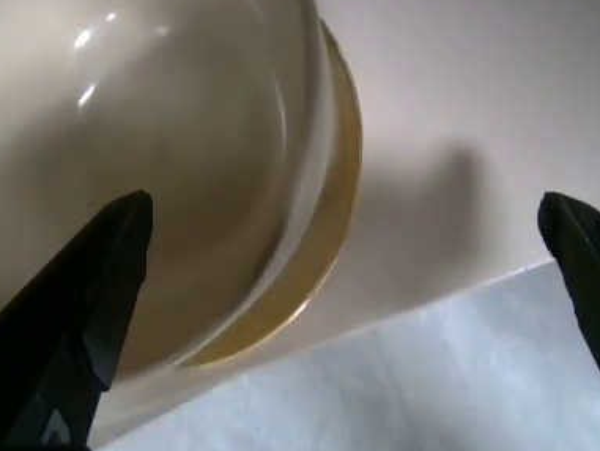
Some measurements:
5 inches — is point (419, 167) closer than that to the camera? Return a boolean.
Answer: False
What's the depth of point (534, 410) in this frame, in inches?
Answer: It's 22 inches away.
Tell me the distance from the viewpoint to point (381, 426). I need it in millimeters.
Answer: Point (381, 426) sits about 610 millimeters away.
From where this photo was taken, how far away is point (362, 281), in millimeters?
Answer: Close to 202 millimeters.
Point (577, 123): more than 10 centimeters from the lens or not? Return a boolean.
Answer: True
